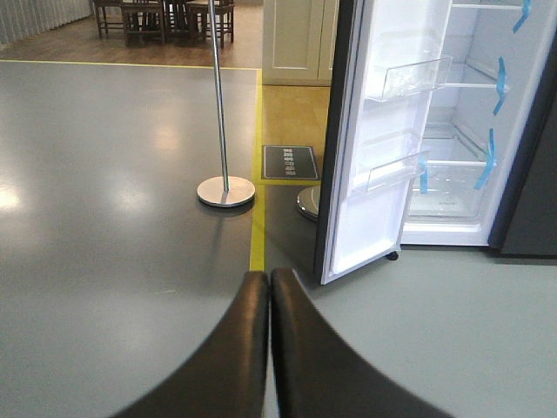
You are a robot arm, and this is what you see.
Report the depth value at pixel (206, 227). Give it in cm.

Around 174.4 cm.

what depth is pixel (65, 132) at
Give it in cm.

Around 263.4 cm.

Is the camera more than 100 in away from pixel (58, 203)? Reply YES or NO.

NO.

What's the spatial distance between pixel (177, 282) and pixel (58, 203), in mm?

Around 796 mm.

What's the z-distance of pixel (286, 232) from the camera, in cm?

Around 172.8 cm.

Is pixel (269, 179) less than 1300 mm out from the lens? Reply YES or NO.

NO.

